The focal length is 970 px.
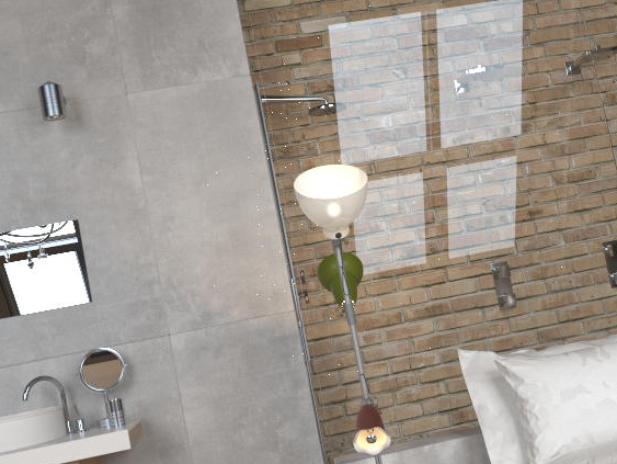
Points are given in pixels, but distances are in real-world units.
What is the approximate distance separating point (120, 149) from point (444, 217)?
1563 millimetres

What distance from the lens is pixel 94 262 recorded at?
4474 mm

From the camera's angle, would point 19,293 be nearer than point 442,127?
No

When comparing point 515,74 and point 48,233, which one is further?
point 48,233

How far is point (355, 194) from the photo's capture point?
3326 millimetres

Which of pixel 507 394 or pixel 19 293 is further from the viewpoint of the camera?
pixel 19 293

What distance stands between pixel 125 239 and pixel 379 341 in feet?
4.36

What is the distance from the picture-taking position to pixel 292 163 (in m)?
3.95

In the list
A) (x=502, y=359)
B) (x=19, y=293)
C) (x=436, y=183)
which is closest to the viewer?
(x=502, y=359)

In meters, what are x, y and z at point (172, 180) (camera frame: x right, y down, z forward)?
(-0.62, -0.24, 4.54)

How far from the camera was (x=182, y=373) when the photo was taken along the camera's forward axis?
175 inches

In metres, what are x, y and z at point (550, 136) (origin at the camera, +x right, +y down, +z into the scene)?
(1.02, -0.40, 4.04)

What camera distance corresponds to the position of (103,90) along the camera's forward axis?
456 centimetres

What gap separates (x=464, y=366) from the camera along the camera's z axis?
3679 mm

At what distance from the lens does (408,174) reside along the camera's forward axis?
157 inches

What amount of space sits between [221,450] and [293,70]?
68.2 inches

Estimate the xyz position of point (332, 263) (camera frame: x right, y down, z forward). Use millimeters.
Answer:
(93, 121, 3704)

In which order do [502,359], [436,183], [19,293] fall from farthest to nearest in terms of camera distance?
[19,293] → [436,183] → [502,359]

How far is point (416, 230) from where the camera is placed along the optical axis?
3.96 metres

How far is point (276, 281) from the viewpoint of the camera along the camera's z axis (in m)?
4.53

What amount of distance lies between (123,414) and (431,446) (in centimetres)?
132

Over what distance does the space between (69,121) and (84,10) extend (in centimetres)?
53

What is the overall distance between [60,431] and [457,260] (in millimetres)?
1777
